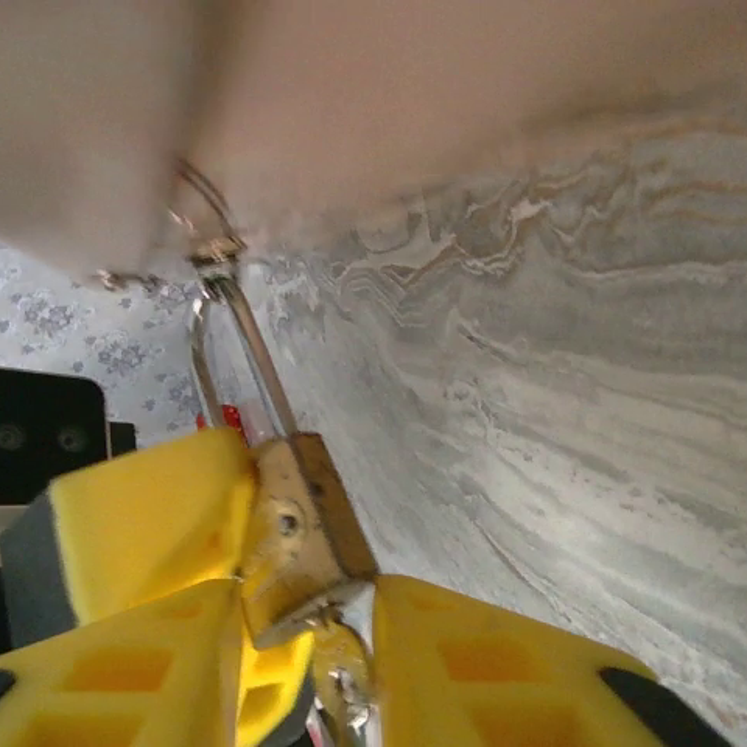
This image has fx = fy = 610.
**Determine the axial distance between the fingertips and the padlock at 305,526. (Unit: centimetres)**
0.6 centimetres

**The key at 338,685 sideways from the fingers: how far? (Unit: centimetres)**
right by 0.5 centimetres

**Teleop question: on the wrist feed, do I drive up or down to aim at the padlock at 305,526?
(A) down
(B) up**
(B) up

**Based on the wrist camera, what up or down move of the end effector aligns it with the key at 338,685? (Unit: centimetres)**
down by 1.4 centimetres

